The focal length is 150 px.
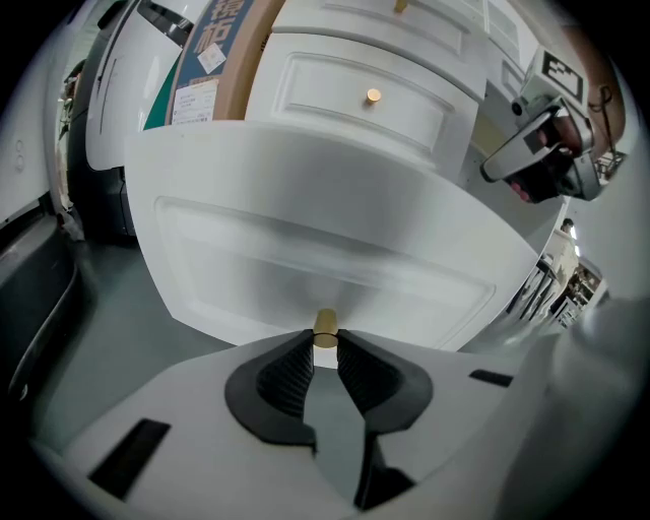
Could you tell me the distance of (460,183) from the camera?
0.706 feet

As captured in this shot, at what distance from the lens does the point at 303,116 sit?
18.5 cm

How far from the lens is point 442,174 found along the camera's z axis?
0.213 metres

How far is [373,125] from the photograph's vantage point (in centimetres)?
18.7

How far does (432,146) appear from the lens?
19.2cm
